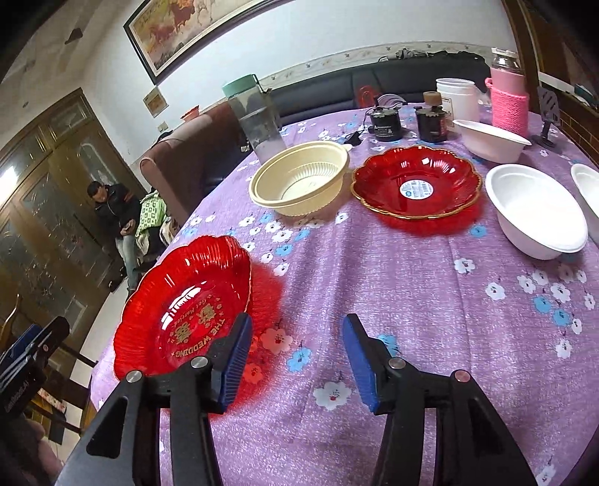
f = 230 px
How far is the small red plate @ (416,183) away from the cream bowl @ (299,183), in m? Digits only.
0.18
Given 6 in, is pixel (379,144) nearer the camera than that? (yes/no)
no
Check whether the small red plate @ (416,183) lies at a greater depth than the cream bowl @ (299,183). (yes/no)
no
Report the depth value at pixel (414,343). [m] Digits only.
0.15
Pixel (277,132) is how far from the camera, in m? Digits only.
0.42
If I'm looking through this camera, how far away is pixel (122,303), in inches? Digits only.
75
